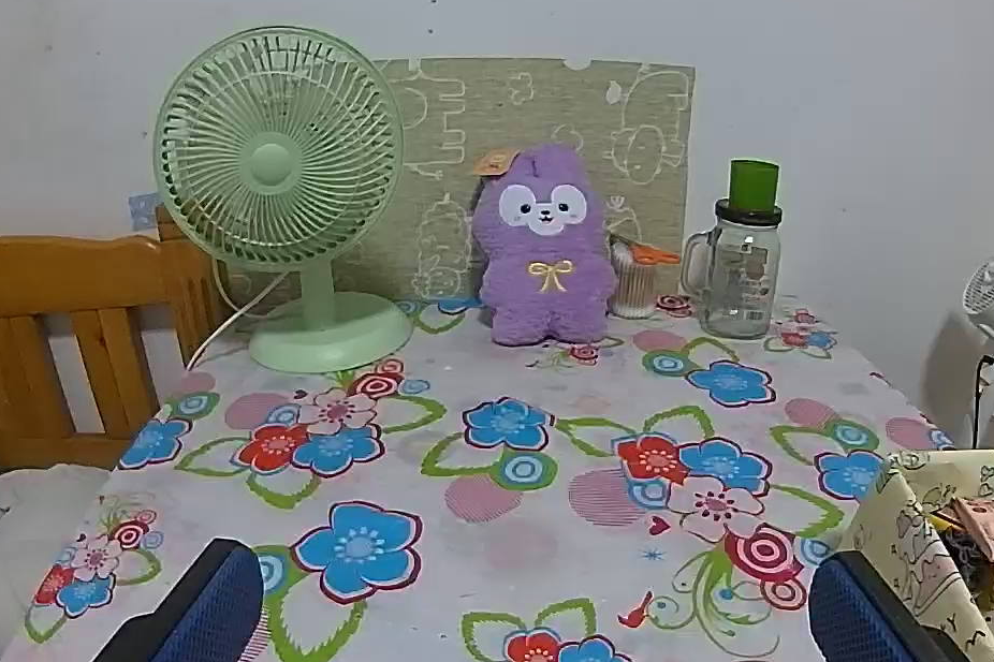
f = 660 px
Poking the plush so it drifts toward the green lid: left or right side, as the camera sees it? Left.
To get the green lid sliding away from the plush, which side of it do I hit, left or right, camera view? Left.
